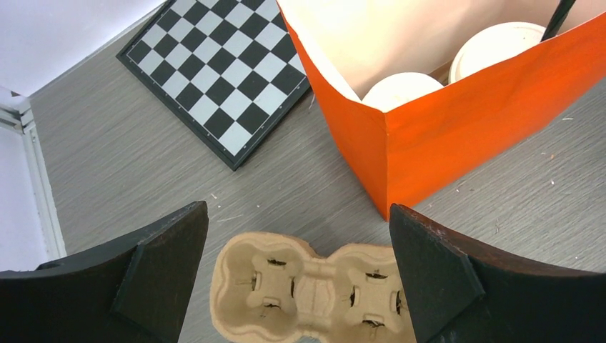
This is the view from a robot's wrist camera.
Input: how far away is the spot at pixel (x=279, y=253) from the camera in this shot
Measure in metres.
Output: 0.319
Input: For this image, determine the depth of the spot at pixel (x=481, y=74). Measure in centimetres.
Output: 10.9
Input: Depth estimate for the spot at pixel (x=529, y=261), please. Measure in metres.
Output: 0.080
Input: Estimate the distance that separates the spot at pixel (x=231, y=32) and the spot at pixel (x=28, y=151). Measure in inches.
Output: 17.3
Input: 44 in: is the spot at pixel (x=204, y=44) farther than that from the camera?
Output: no
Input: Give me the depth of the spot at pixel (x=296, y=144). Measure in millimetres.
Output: 411
